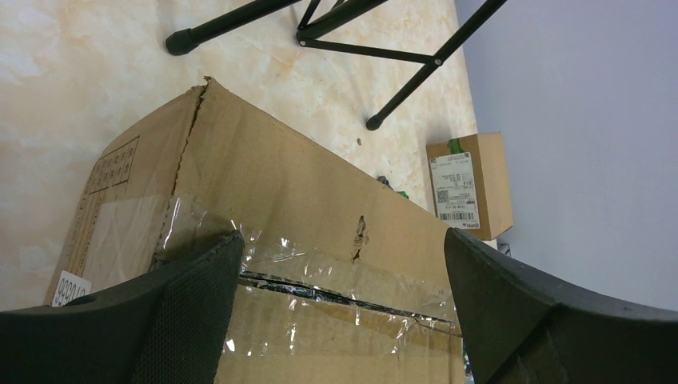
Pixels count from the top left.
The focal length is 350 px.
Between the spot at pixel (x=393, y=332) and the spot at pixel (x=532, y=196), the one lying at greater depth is the spot at pixel (x=532, y=196).
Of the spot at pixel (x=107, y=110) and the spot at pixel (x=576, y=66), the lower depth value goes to the spot at pixel (x=107, y=110).
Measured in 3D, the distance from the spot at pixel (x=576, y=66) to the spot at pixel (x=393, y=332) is 72.9 cm.
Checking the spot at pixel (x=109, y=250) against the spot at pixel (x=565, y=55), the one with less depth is the spot at pixel (x=109, y=250).
